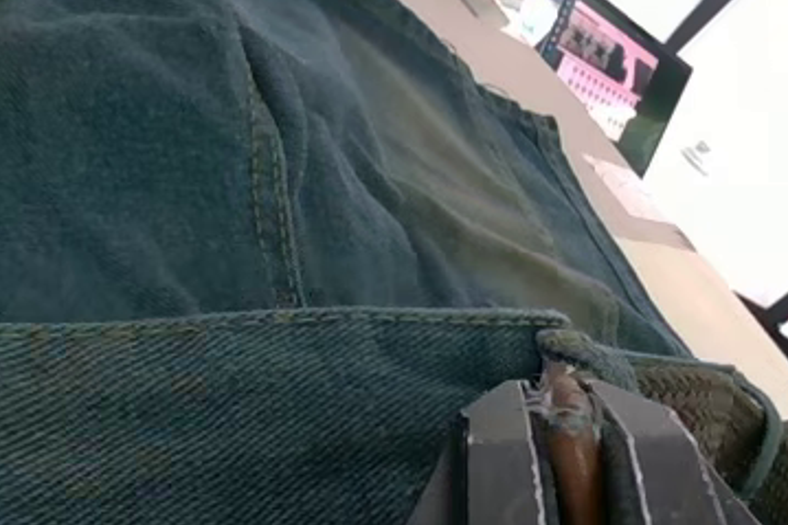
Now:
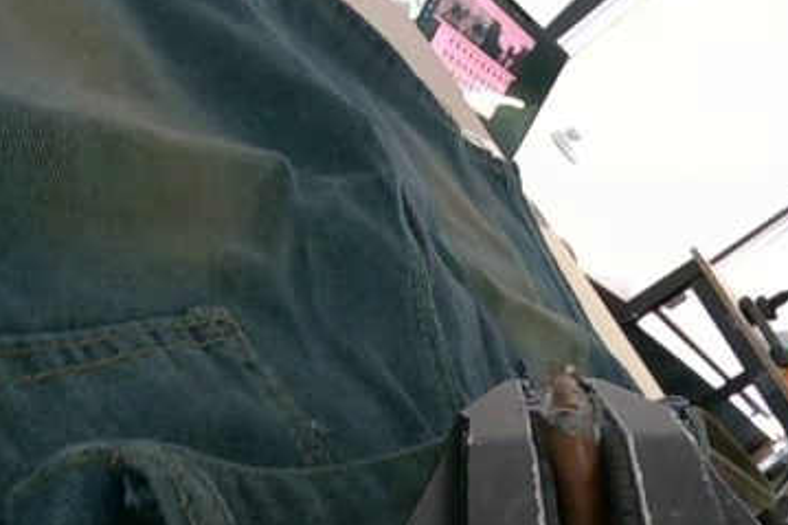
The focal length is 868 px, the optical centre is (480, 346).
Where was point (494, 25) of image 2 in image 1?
[617, 48]
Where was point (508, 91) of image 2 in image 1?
[633, 111]
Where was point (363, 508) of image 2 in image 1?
out of view
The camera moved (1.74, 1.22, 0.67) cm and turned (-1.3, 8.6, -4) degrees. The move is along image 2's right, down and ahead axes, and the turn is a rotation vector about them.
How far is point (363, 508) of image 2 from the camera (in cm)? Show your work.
Same point in image 1: out of view, so can't triangulate
Depth ≈ 20.9 cm
